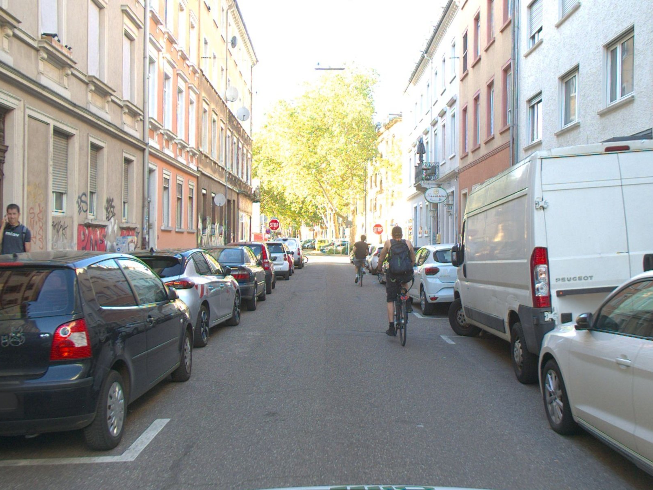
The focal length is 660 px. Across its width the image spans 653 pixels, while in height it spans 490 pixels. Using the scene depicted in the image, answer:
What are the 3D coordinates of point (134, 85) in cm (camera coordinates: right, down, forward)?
(-586, -464, 2026)

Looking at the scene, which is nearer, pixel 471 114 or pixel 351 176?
pixel 471 114

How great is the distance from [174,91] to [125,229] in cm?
796

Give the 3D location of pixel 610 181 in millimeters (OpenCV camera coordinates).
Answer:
(2975, -629, 6803)

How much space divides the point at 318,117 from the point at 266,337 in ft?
230

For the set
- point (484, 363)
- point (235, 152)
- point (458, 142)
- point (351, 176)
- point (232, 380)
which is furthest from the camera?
point (351, 176)

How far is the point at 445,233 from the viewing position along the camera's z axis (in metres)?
34.5

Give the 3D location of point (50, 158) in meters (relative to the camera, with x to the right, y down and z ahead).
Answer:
(-5.83, -1.74, 14.13)

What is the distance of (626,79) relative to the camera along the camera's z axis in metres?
14.1

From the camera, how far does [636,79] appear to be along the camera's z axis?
41.5 ft

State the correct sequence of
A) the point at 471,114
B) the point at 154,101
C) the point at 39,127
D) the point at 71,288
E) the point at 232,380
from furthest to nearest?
the point at 471,114 → the point at 154,101 → the point at 39,127 → the point at 232,380 → the point at 71,288

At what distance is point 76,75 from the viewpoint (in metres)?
15.3

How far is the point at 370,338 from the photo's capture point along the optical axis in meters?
10.9

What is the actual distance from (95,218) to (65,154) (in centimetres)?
248

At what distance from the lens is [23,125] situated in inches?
506

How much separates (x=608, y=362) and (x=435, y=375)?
3472mm

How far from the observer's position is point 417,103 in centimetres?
4440

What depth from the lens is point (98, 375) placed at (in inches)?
187

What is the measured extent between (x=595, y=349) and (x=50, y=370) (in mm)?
3919

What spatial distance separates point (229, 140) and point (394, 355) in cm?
3230

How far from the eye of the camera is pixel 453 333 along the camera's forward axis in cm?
1183

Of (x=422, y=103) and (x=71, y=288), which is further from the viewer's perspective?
(x=422, y=103)

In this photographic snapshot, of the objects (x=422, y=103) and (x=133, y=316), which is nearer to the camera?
(x=133, y=316)
